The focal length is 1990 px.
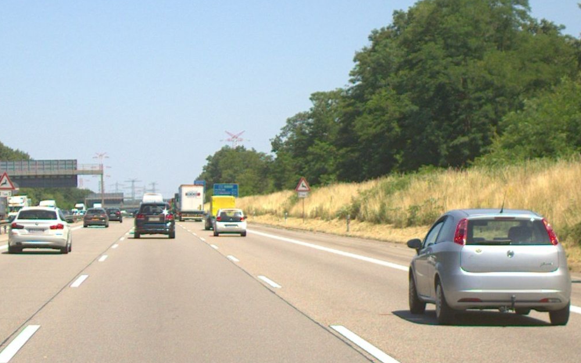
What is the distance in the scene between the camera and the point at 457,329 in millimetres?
24356

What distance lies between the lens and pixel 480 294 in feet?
78.3

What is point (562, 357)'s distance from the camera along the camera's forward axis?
1988 cm

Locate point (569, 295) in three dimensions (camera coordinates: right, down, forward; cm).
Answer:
(328, 134, 2365)

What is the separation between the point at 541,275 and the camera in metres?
23.7

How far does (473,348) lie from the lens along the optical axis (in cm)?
2085

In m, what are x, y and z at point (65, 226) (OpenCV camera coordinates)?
(-6.70, 1.34, 59.26)

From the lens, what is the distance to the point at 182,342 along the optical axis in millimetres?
21430

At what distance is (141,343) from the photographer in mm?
21283

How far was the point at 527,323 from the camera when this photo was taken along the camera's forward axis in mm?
25647

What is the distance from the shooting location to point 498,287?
23.6 m

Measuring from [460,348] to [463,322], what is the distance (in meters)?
4.88

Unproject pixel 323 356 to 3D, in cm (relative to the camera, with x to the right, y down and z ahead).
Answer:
(33, 172, 1970)
